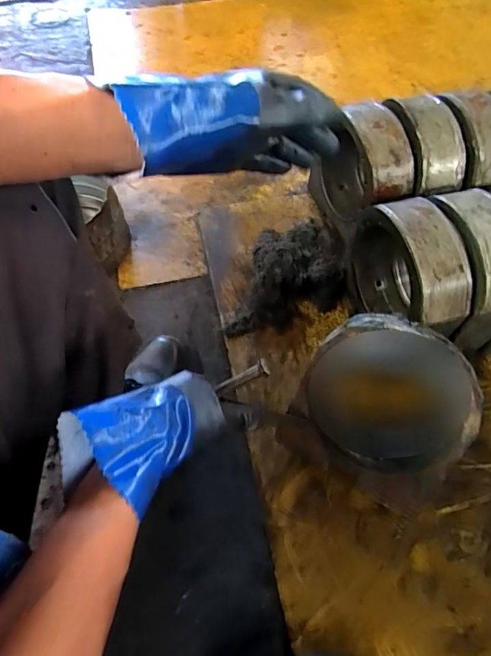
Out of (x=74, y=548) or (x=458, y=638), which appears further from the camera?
(x=458, y=638)

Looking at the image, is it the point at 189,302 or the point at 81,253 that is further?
the point at 189,302

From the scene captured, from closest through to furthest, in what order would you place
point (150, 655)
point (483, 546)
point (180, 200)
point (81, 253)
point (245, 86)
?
1. point (245, 86)
2. point (81, 253)
3. point (150, 655)
4. point (483, 546)
5. point (180, 200)

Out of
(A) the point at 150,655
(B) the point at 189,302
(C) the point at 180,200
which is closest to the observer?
(A) the point at 150,655

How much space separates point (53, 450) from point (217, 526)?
297 millimetres

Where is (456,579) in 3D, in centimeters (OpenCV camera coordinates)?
(30.5, 36.3, 62.7)

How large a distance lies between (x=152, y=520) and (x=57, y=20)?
1.614 m

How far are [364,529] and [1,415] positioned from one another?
1.739ft

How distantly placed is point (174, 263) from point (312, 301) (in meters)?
0.295

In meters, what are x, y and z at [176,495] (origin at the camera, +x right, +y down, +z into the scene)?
(-0.104, 0.250, 0.648)

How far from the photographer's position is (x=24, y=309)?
0.380 metres

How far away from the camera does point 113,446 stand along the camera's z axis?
0.335 meters

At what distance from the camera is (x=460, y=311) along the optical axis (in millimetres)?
626

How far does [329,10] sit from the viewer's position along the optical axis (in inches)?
54.22

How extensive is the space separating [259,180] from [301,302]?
1.176 feet

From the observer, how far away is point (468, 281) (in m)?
0.618

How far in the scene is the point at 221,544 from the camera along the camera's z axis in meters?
0.638

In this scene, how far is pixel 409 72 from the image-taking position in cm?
124.2

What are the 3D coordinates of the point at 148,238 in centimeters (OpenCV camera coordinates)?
(-20.9, -19.1, 93.0)

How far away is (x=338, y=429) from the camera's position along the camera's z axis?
1.929 ft

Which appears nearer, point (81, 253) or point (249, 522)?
point (81, 253)

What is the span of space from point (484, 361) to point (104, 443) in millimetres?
725

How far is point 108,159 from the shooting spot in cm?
32.3
